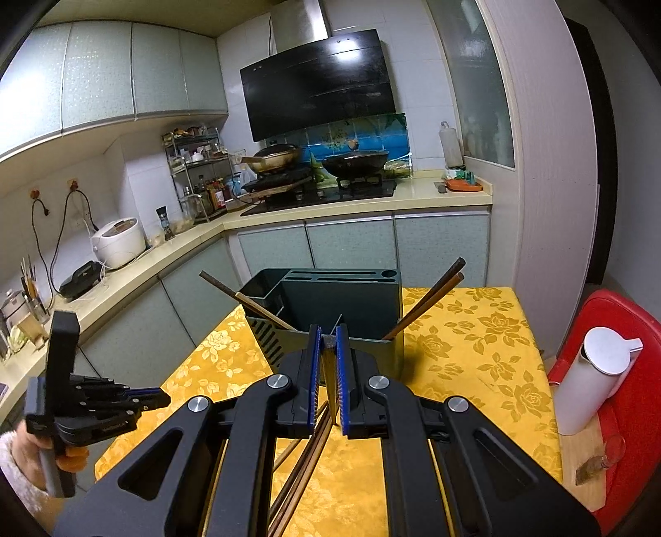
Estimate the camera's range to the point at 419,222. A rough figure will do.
91 cm

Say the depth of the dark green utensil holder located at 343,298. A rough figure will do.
32 cm

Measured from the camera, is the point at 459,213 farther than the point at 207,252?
No

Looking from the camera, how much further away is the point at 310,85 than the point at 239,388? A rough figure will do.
74 cm

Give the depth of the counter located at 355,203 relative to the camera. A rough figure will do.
96 cm

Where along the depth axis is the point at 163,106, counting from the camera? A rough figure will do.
93 cm

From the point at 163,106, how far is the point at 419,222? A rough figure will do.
140 cm

